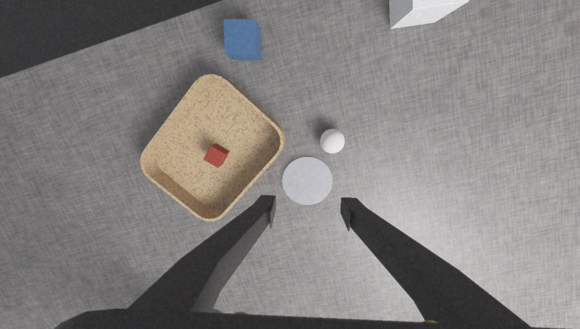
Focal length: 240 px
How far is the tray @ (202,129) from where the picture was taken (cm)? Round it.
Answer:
~42 cm
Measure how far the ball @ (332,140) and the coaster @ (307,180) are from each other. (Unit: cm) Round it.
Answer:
~9 cm
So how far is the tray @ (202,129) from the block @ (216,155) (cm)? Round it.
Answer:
~6 cm
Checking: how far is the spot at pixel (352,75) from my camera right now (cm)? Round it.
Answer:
~39 cm
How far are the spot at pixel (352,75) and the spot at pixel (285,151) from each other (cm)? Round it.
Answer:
~17 cm
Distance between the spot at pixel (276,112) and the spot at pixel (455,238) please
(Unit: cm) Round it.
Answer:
~40 cm
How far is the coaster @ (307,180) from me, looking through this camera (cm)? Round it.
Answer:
~43 cm
